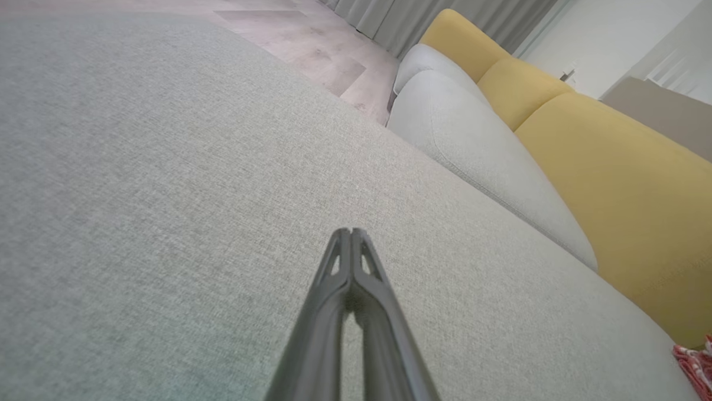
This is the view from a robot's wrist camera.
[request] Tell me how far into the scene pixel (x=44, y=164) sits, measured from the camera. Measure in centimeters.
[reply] About 12.3cm from the camera.
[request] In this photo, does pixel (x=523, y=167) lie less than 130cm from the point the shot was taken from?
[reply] yep
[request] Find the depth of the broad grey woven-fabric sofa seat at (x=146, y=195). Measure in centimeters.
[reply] The depth is 14.0cm.
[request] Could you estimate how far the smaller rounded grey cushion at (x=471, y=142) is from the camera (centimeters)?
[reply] Its depth is about 71.2cm.
